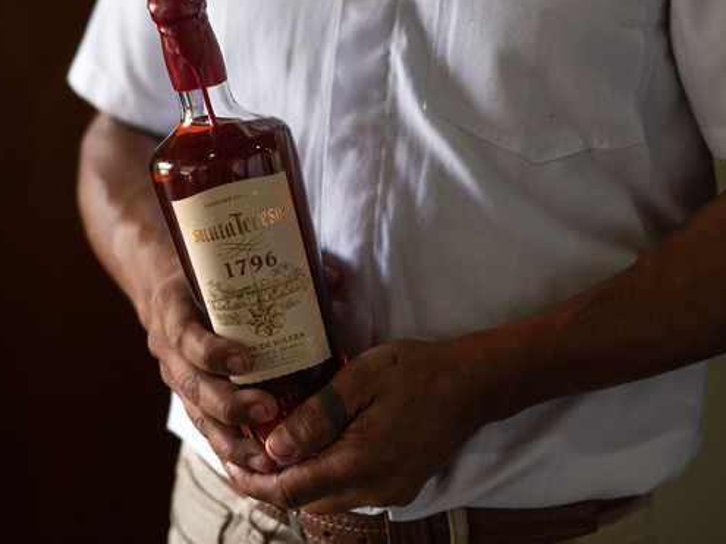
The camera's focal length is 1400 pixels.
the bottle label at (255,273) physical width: 64 mm.
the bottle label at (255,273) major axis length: 114 mm.
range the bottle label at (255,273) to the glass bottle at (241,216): 35 mm.
